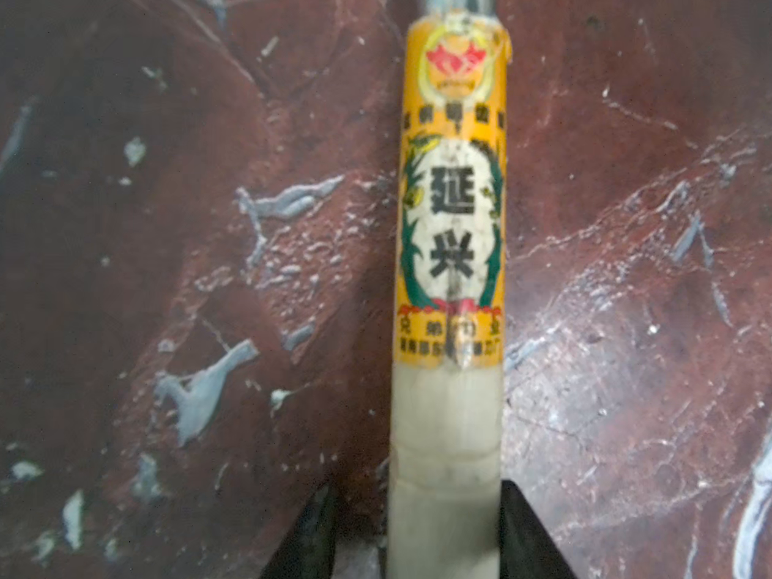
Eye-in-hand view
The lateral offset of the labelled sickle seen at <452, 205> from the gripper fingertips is 0.7 cm right.
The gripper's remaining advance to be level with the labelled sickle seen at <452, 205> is 1.3 cm.
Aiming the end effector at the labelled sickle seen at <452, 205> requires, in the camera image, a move up.
